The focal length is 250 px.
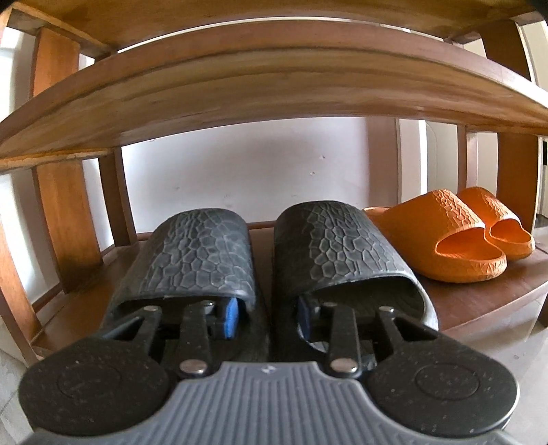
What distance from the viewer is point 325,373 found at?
0.054m

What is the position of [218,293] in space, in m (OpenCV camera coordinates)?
(-0.023, 0.025, 0.101)

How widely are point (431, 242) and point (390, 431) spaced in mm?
212

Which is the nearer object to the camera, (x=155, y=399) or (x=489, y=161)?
(x=155, y=399)

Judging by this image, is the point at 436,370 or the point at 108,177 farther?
the point at 108,177

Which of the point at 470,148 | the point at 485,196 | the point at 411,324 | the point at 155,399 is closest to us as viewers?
the point at 155,399

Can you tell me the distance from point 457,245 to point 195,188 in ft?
1.433

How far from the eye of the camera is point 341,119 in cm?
43.5

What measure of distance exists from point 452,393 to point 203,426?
5.4 centimetres

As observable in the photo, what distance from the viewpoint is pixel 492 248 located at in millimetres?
185

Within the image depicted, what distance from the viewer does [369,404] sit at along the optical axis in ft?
0.136

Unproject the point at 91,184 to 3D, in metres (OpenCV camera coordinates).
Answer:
(-0.293, -0.076, 0.331)

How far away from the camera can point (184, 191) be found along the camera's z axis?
472 mm

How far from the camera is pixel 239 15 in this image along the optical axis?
301mm

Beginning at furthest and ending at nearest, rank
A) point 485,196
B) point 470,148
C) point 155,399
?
point 470,148 > point 485,196 > point 155,399

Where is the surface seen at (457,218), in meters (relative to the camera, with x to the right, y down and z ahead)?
(0.171, -0.012, 0.195)

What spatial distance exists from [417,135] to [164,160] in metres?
0.503

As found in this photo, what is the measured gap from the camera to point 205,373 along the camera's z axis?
53 millimetres

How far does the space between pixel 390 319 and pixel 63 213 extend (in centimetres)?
34.8

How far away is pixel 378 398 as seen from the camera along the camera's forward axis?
0.141ft

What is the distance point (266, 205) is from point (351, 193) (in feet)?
0.549

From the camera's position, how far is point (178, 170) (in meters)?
0.460

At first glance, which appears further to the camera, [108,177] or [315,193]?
[315,193]
